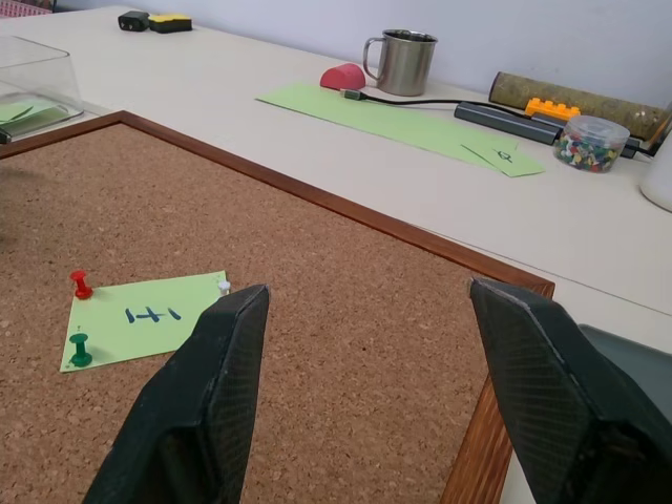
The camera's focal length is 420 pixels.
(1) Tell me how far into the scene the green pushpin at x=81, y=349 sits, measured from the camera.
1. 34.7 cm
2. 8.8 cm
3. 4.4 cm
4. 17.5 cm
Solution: 4
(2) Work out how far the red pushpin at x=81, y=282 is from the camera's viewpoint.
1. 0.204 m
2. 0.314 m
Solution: 1
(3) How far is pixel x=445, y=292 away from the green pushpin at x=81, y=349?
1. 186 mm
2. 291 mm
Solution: 1
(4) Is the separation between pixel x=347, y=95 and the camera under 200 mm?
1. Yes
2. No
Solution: 2
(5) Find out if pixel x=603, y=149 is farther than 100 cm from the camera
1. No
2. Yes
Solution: 1
